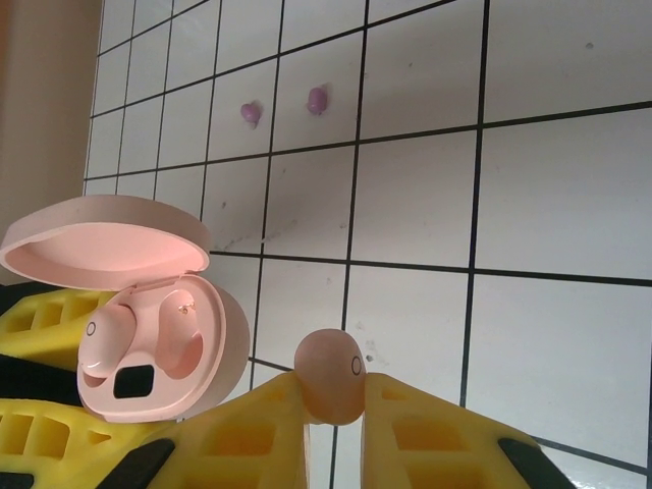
[request] Determine where the earbud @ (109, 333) lies with respect to the gripper's fingertips, reporting x, y, z in cm with camera axes x right, y down, z forward.
[reply] [-6.4, -1.0, 2.2]
[request] What is the position of the lid relative to the gripper's fingertip point, as x, y, z in cm with camera axes x right, y down, z forward?
[reply] [-6.8, -3.6, 2.1]
